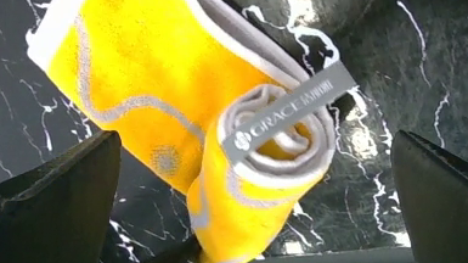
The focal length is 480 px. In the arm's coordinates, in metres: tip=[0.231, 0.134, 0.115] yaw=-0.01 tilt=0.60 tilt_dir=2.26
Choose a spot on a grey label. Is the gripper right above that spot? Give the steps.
Grey label: pixel (330, 83)
Going straight down, the gripper lands at: (341, 42)
Error right in the image ≈ 0.006 m (as if seen from straight overhead; perspective puts the point's pixel left of the landing spot)
Error up in the image ≈ -0.006 m
Image right, in the arm's axes = (cos(yaw), sin(yaw)) = (cos(-0.01), sin(-0.01)) = (1.000, -0.010)
Image up, in the arm's axes = (-sin(yaw), cos(yaw)) = (0.010, 1.000)
Move = error right × image right + error up × image up = 0.006 × (1.000, -0.010) + (-0.006) × (0.010, 1.000) = (0.006, -0.006) m
Goal = tip + move = (0.231, 0.134) + (0.006, -0.006) = (0.237, 0.128) m
Length of the move = √(0.006² + (-0.006)²) = 0.008 m
Lined up (within 0.02 m)? 0.008 < 0.02, so yes
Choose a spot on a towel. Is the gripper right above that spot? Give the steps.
Towel: pixel (167, 70)
Going straight down, the gripper lands at: (341, 42)
Error right in the image ≈ -0.097 m
Error up in the image ≈ -0.027 m
Image right, in the arm's axes = (cos(yaw), sin(yaw)) = (cos(-0.01), sin(-0.01)) = (1.000, -0.010)
Image up, in the arm's axes = (-sin(yaw), cos(yaw)) = (0.010, 1.000)
Move = error right × image right + error up × image up = -0.097 × (1.000, -0.010) + (-0.027) × (0.010, 1.000) = (-0.097, -0.026) m
Goal = tip + move = (0.231, 0.134) + (-0.097, -0.026) = (0.134, 0.108) m
Length of the move = √((-0.097)² + (-0.026)²) = 0.100 m
Lined up (within 0.02 m)? 0.100 ≥ 0.02, so no
